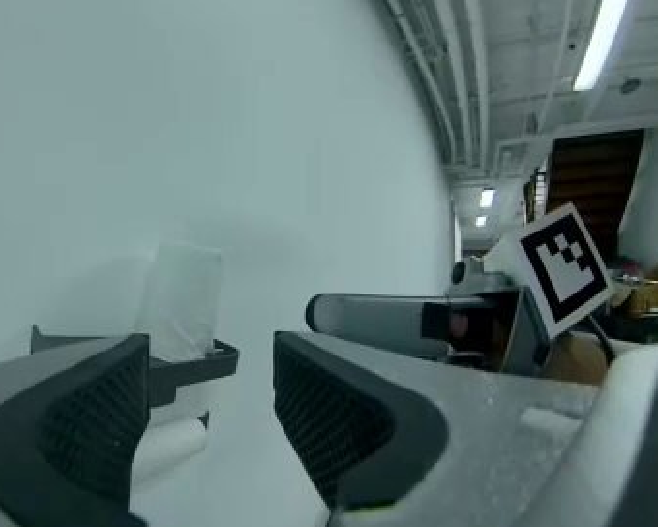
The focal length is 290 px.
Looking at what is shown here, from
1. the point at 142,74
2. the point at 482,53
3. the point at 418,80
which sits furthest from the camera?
the point at 418,80

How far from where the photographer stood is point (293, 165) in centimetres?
53.2

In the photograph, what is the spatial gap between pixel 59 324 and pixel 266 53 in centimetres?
52.9

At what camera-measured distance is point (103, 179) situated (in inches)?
8.35

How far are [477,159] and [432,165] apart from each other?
1.569 metres

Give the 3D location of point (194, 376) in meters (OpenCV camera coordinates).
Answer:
(-0.105, 0.100, 0.230)

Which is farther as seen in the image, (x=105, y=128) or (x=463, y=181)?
(x=463, y=181)

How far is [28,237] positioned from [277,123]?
43.2 centimetres

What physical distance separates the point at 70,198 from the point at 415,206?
175.6 cm

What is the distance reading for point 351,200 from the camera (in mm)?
815

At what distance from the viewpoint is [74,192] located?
188 mm

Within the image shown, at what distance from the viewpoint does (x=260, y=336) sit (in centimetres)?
47.1

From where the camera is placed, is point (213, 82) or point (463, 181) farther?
point (463, 181)

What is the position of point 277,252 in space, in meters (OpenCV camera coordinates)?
(-0.085, -0.016, 0.498)

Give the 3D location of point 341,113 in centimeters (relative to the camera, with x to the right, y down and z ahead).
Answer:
(5.4, -40.3, 75.5)

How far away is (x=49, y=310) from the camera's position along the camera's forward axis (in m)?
0.182

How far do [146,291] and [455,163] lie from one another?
4.339m

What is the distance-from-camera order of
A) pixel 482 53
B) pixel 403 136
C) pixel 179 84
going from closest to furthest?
pixel 179 84
pixel 403 136
pixel 482 53

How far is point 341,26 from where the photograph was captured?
2.619 feet

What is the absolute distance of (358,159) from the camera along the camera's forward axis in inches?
34.41

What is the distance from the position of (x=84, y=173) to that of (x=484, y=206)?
6853 mm

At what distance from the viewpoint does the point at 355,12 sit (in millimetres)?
957

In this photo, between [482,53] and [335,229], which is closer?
[335,229]
